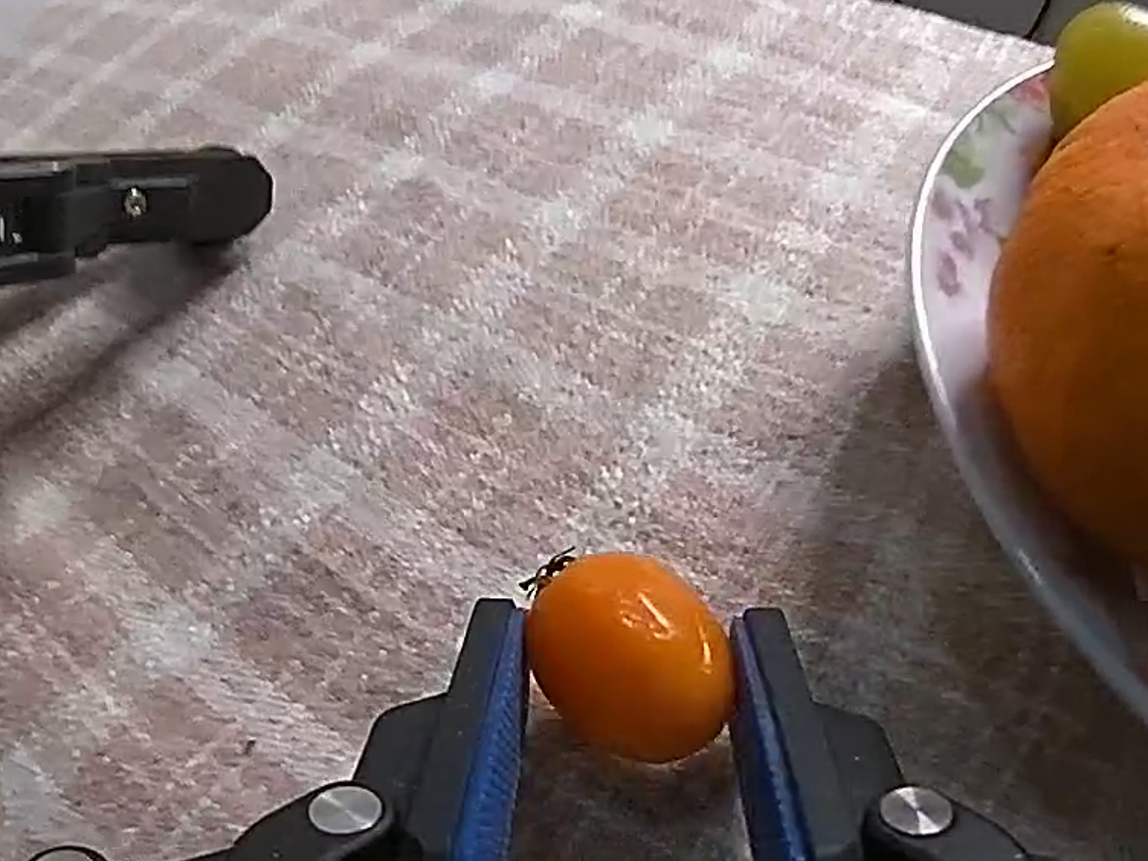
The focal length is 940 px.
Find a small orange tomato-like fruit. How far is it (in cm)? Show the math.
Location: (623, 646)
Opposite edges: (558, 565), (702, 747)
Size in the image = sqrt((702 - 558)**2 + (747 - 565)**2) = 232 px
True size ~ 2.9 cm
Distance from the camera = focal length * true size / size in the image = 940 * 2.9 / 232 = 11.8 cm
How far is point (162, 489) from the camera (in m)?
0.164
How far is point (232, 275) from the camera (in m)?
0.200
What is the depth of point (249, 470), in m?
0.165
